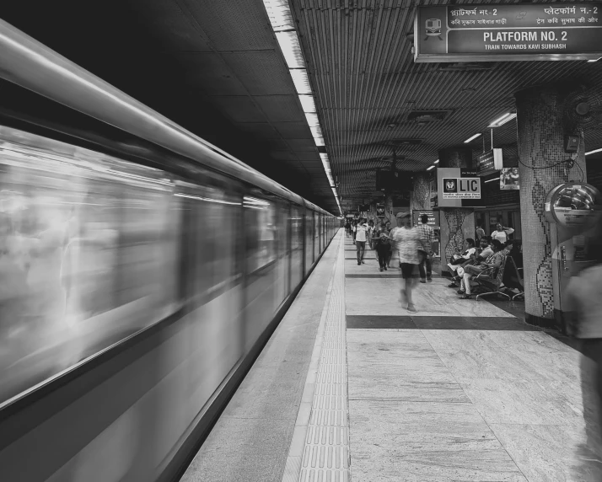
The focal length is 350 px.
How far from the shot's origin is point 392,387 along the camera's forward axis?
3.19 m

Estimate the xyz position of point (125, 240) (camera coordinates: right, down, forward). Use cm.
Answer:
(-77, 0, 152)

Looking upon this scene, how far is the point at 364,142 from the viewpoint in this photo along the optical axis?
9.34 meters

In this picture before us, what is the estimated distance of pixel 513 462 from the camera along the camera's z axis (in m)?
2.19

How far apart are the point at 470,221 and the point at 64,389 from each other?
10.3m

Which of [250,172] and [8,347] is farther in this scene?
[250,172]

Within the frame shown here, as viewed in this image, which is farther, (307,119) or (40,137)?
(307,119)

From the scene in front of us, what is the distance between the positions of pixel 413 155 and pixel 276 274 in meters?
7.79

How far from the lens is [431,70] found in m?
4.87

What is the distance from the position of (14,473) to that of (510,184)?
9.05 meters

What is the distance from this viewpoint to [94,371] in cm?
130

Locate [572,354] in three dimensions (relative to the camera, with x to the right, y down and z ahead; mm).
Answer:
(3128, 1309, 3992)

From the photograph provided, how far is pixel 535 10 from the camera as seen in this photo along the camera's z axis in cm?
315

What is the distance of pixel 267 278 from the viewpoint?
13.9ft

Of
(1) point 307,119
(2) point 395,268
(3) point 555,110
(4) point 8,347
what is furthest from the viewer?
(2) point 395,268

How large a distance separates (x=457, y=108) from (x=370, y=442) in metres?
6.12

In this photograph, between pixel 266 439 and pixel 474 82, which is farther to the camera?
pixel 474 82

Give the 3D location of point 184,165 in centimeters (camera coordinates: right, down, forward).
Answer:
(-67, -44, 200)

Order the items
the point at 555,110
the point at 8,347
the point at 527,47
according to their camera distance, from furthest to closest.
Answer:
the point at 555,110 → the point at 527,47 → the point at 8,347

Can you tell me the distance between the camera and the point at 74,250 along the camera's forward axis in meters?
1.25

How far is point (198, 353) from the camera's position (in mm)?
2236

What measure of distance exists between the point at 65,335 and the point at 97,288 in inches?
8.3

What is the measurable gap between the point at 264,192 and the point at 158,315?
2319 mm
